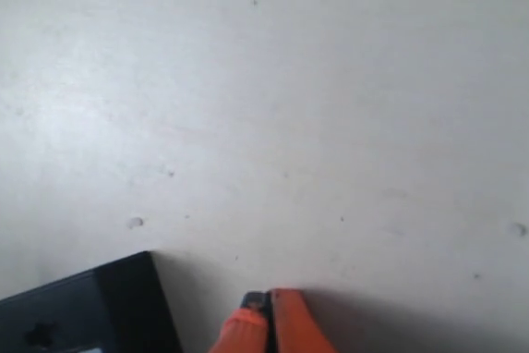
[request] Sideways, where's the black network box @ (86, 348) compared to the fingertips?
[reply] Estimate: 0.048 metres to the left.
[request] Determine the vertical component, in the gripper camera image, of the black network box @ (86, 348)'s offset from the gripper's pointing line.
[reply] Just 0.004 metres down.
